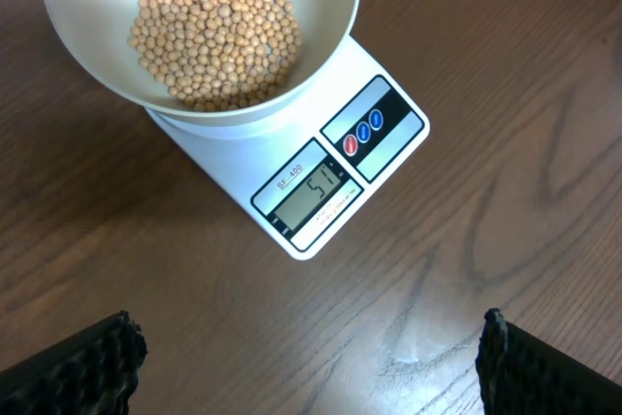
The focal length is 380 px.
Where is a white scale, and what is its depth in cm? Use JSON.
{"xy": [302, 163], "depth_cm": 27.4}
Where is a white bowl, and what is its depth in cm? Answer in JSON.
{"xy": [92, 22], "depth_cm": 21.8}
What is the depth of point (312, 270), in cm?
28.5
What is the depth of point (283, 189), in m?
0.27
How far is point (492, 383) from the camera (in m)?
0.10
